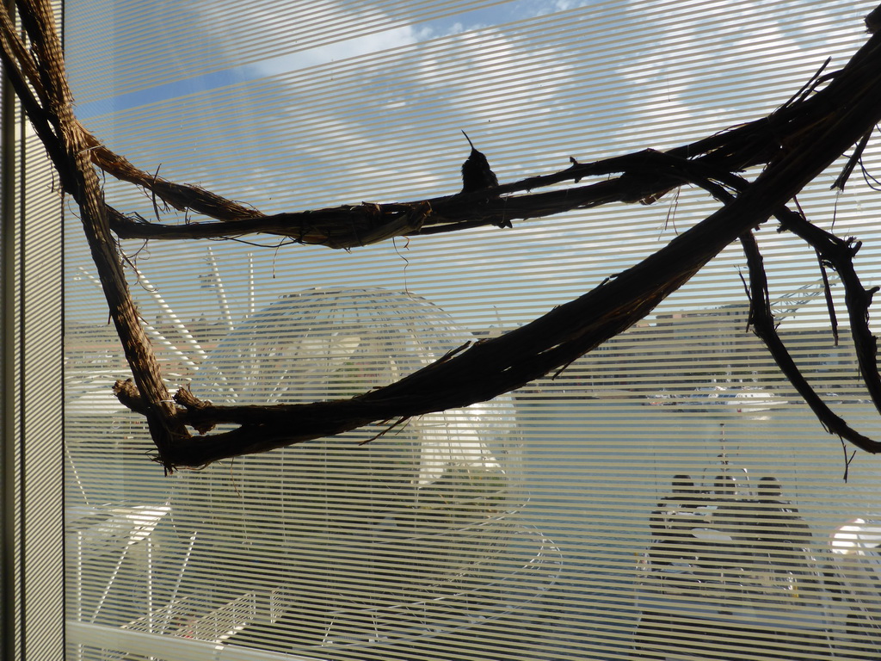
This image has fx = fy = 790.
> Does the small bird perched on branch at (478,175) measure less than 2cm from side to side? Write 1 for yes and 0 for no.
0
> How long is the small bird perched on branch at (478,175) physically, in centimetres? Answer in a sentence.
I'd guess 10.0cm.
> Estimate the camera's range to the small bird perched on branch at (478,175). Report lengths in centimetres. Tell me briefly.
Maybe 76.8cm.
